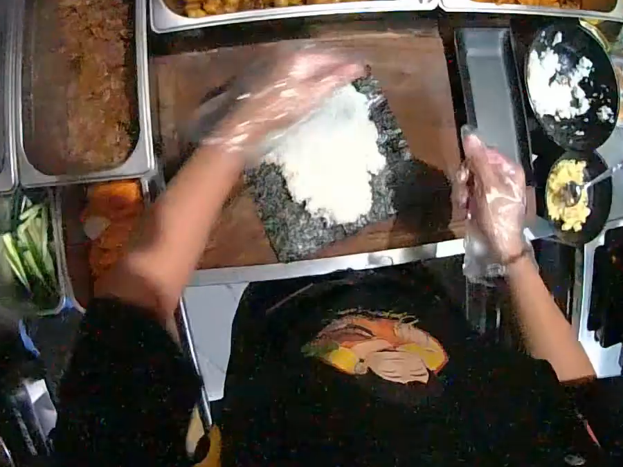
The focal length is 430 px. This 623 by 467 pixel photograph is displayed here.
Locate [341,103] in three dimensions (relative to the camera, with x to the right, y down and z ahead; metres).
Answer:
(0.040, -0.163, 0.517)

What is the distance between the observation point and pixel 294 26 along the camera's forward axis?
51.6 cm

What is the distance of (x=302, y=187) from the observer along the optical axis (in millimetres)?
518

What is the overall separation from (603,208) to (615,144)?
0.124 m

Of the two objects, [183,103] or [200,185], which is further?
[183,103]

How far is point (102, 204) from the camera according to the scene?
519 mm

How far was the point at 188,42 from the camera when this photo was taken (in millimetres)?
492

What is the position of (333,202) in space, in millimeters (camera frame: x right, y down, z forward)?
(28, -38, 526)

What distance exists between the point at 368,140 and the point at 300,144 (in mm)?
88

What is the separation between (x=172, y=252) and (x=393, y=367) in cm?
20.4

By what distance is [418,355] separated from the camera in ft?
1.063

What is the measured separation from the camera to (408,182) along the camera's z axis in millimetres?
535

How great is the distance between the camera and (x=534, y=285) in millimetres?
394

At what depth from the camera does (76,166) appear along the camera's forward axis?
0.504m

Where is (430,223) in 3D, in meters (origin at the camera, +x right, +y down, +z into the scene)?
(0.157, -0.010, 0.545)

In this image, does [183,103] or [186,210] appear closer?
[186,210]

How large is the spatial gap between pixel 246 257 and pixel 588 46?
0.615m

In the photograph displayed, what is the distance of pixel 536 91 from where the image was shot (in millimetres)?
551

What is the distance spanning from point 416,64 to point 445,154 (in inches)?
4.97

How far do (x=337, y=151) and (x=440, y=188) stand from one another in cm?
14.6
